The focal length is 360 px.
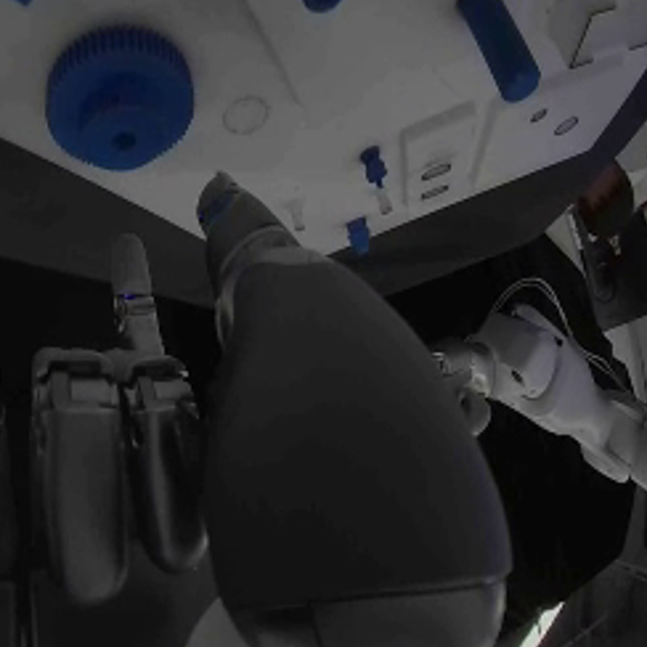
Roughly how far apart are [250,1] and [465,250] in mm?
590

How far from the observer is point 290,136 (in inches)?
7.59

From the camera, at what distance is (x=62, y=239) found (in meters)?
0.204

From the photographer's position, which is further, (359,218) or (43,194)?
(359,218)

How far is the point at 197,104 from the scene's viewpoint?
14.4cm

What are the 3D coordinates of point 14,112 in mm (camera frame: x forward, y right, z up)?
(97, -122, 73)

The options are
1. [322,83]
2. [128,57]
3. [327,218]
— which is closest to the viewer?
[128,57]

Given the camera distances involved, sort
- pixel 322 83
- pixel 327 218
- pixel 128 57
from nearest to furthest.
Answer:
pixel 128 57 → pixel 322 83 → pixel 327 218

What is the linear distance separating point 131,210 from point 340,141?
14.1 cm

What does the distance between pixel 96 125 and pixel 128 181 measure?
7.8cm

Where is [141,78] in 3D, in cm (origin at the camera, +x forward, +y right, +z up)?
(10.4, -6.1, 7.2)

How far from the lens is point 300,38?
0.116 metres

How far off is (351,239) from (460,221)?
0.655 feet

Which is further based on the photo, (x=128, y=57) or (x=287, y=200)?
(x=287, y=200)

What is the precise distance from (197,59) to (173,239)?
0.165 meters

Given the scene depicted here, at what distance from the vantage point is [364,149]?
0.231 metres

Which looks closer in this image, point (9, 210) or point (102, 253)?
point (9, 210)

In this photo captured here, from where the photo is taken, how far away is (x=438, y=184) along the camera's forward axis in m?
0.295

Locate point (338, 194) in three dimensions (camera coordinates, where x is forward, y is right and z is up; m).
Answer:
(0.281, 0.014, 0.081)

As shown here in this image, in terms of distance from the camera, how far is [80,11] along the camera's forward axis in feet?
0.263

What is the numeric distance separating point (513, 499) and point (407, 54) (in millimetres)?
1379

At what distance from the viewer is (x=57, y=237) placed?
0.198 meters

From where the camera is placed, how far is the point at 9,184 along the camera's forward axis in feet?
0.438
